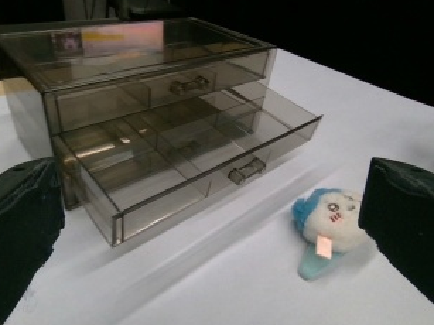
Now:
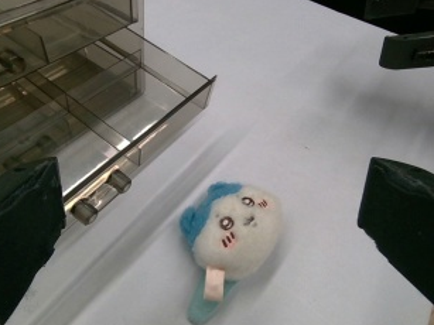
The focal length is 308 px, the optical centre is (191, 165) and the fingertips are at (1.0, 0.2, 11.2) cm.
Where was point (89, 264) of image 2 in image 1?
[223, 227]
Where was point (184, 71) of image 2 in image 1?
[296, 110]
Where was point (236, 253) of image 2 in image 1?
[341, 227]
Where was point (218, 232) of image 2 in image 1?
[327, 212]
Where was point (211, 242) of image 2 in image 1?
[321, 217]
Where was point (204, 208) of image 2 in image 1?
[314, 198]
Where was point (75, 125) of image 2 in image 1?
[212, 139]
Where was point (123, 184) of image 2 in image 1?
[260, 168]
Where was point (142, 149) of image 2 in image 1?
[271, 149]
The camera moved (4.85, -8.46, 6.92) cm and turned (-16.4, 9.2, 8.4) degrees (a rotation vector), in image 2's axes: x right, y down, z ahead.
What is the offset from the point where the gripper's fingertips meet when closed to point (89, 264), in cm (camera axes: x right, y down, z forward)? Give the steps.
Match in image 1: (223, 227)
Lens distortion: small
With the camera's turn undone = (223, 227) rotated by (16.4, -9.2, -8.4) degrees = (175, 136)
Parallax in y = 136 - 264 = -128 px
Pixels from centre = 136 - 165 = -29 px
Depth = (focal length * move down - pixels from centre * move ahead) / parallax = (308 * (-8.46) - (-29) * 6.92) / (-128) = (-2605.68 - (-200.68)) / (-128) = -2405 / (-128) = 18.8 cm
Right of the camera = (x - centre x) * depth / focal length = (89 - 191) * 18.8 / 308 = -6.2 cm
Down from the camera = (y - centre y) * depth / focal length = (264 - 165) * 18.8 / 308 = 6.0 cm
From the fingertips = (right, down, depth) - fingertips = (-6.2, 6.0, 18.8) - (1.0, 0.2, 11.2) = (-7.2, 5.8, 7.6) cm
Is that point where the fingertips would close? no
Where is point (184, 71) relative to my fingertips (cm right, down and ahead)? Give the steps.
Match in image 1: (296, 110)
Lens distortion: small
With the camera's turn undone = (296, 110) rotated by (16.4, -9.2, -8.4) degrees = (235, 3)
Parallax in y = 3 - 71 = -68 px
Pixels from centre = 3 - 165 = -162 px
Depth = (focal length * move down - pixels from centre * move ahead) / parallax = (308 * (-8.46) - (-162) * 6.92) / (-68) = (-2605.68 - (-1121.04)) / (-68) = -1484.64 / (-68) = 21.8 cm
Right of the camera = (x - centre x) * depth / focal length = (184 - 191) * 21.8 / 308 = -0.5 cm
Down from the camera = (y - centre y) * depth / focal length = (71 - 165) * 21.8 / 308 = -6.7 cm
From the fingertips = (right, down, depth) - fingertips = (-0.5, -6.7, 21.8) - (1.0, 0.2, 11.2) = (-1.5, -6.9, 10.6) cm
Is that point where the fingertips would close? no
